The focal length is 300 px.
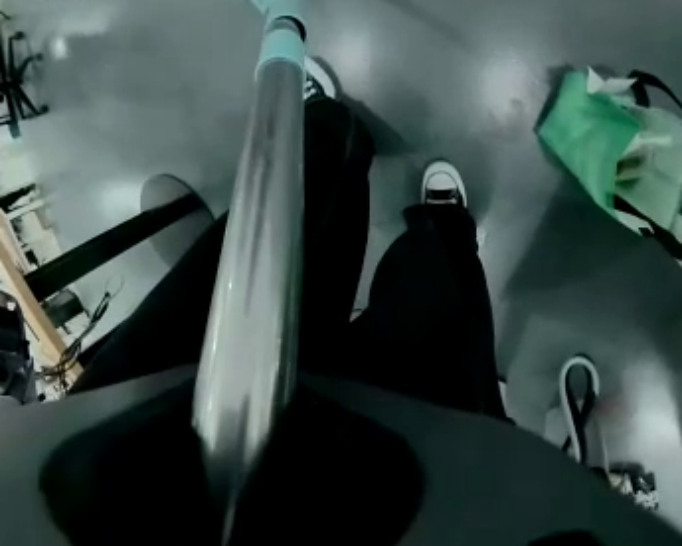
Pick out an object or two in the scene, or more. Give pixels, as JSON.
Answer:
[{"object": "shiny handle", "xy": [257, 222]}, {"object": "green bag", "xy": [623, 151]}]

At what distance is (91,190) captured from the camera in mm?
1375

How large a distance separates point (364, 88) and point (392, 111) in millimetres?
88

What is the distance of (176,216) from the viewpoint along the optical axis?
39.61 inches

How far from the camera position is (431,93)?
62.0 centimetres

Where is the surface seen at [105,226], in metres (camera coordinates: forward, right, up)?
(1.525, -1.512, 0.254)

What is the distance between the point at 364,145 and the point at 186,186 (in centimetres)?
75.1

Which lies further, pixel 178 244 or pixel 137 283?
pixel 137 283

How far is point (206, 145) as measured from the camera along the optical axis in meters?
0.888

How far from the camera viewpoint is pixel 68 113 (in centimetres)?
104.7

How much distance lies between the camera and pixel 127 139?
3.295 feet

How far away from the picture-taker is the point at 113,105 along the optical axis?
0.914m

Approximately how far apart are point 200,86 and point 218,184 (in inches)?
14.13

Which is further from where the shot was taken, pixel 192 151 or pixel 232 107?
pixel 192 151

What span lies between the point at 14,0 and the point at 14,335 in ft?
8.221

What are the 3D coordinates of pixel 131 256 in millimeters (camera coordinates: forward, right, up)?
(1647, -1362, 65)

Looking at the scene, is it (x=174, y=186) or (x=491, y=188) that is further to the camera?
(x=174, y=186)

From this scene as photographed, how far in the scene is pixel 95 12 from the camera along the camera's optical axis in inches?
25.42
